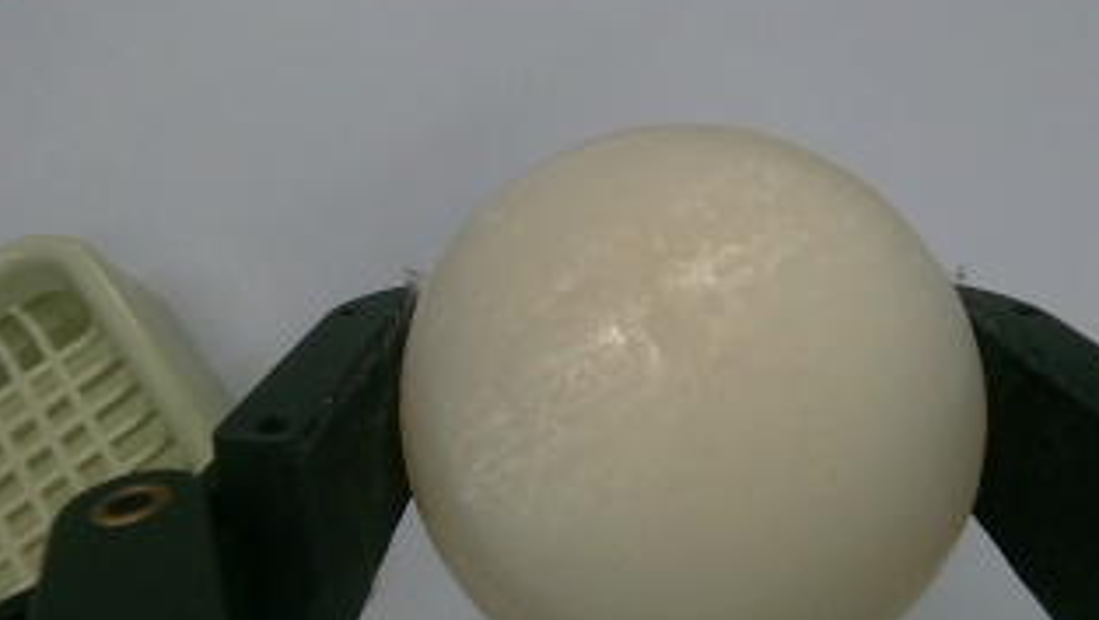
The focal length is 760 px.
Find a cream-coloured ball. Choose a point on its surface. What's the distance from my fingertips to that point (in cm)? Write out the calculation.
Where the fingertips would meet: at (663, 341), depth: about 11.4 cm
Cream-coloured ball: at (694, 390), depth: about 7.2 cm
Ahead = object depth - fingertip depth = 7.2 - 11.4 = -4.2 cm
Right of the fingertips: about -0.1 cm
Down from the fingertips: about 0.2 cm
Straight-line distance = sqrt(ahead^2 + right^2 + down^2) = sqrt((-4.2)^2 + (-0.1)^2 + 0.2^2) = 4.2 cm
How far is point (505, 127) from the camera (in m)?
0.244
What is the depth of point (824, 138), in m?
0.237
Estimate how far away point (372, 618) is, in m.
0.176
